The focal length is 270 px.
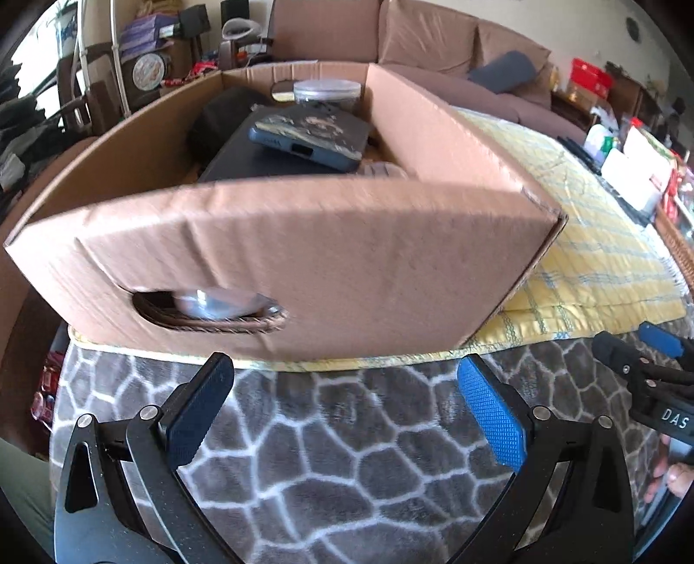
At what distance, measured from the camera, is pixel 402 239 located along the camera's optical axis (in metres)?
0.06

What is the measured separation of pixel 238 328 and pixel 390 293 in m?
0.06

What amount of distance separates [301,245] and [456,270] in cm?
4.4

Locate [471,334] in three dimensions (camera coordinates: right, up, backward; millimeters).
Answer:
(58, -25, -112)

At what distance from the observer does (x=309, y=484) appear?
3.33 inches

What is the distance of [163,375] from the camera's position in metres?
0.11

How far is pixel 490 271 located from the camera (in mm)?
75

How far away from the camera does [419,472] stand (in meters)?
0.09

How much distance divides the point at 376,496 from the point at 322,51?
1.63m

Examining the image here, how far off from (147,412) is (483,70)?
1696mm

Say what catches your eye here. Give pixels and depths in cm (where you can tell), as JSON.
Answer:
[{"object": "grey patterned blanket", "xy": [347, 456], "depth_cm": 9.4}, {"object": "box", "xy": [303, 260], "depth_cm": 6.6}, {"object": "clear jar", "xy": [328, 93]}, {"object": "phone", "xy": [312, 134], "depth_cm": 15.7}, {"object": "dark notebook", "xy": [243, 161], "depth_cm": 13.9}, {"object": "dark pouch", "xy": [217, 117], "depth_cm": 19.6}]

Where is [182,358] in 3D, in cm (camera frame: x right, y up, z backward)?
(-8.3, -4.0, -11.5)

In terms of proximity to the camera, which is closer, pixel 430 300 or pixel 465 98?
pixel 430 300

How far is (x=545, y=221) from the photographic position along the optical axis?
0.06 m

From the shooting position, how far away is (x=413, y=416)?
10.5 cm

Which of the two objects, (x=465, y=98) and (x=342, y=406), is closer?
(x=342, y=406)

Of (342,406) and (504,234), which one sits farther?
(342,406)

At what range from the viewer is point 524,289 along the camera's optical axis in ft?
0.49
